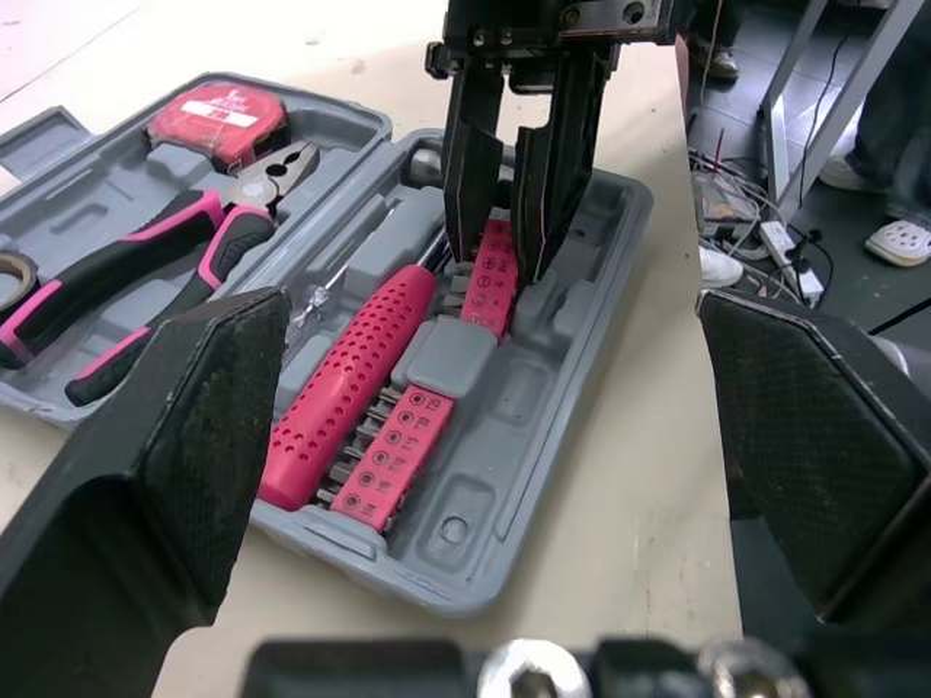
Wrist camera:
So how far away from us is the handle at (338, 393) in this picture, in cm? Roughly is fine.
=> 18 centimetres
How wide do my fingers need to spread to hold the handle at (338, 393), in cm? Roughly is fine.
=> 2 centimetres
